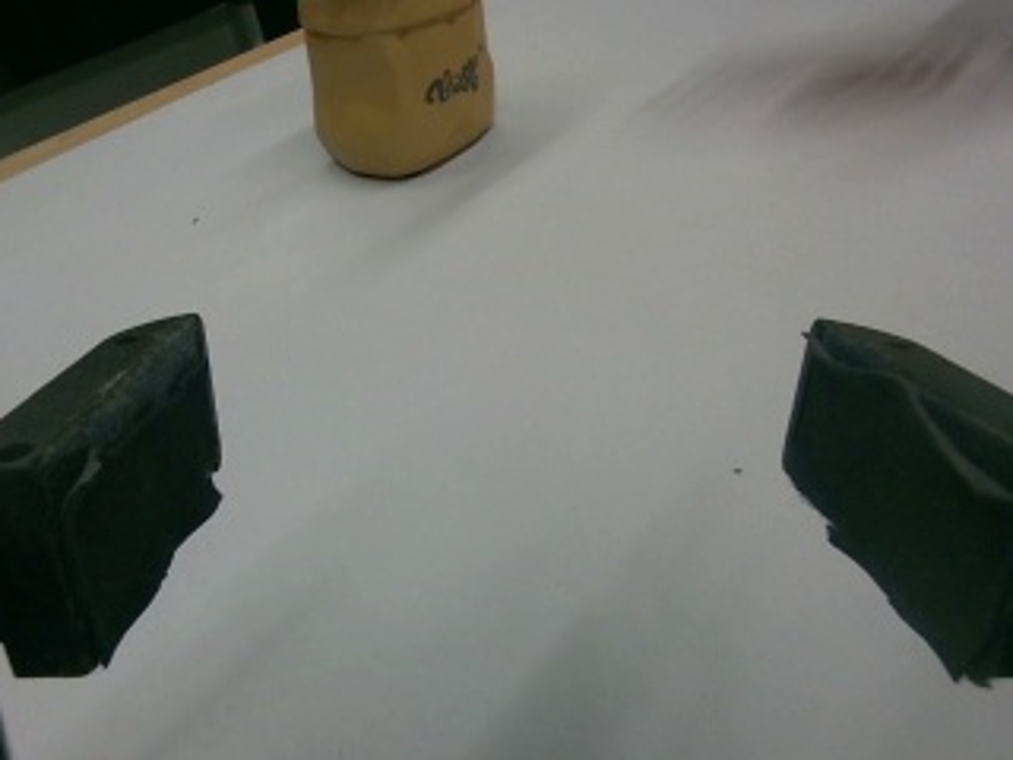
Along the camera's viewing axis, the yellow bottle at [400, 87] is 0.274m out.
